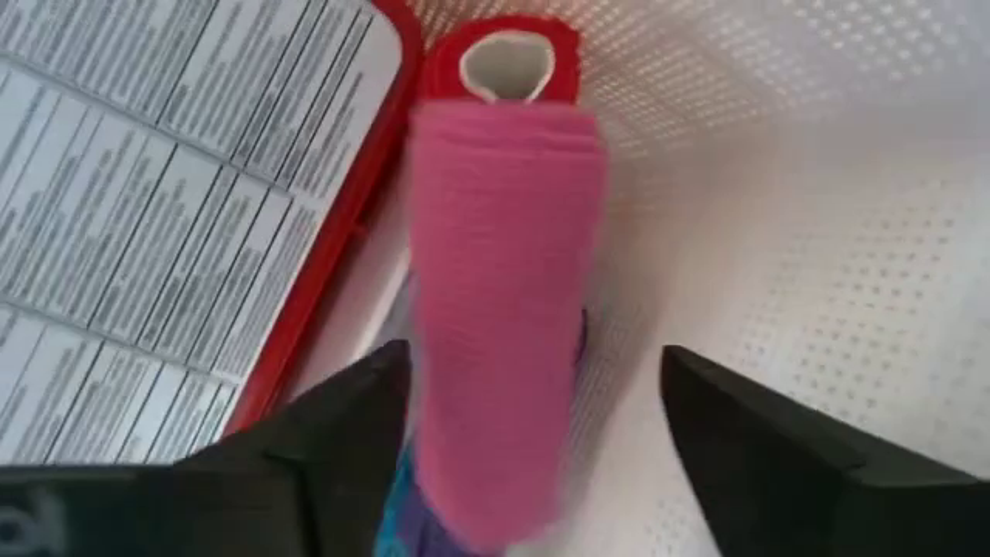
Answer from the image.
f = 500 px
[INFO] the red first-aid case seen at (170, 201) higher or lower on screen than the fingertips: higher
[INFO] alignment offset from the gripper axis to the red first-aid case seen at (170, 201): left: 9.3 cm and up: 3.2 cm
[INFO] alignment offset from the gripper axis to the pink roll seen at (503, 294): left: 0.9 cm and up: 1.4 cm
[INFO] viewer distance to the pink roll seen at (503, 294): 11.4 cm
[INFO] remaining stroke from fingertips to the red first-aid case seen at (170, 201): 2.8 cm
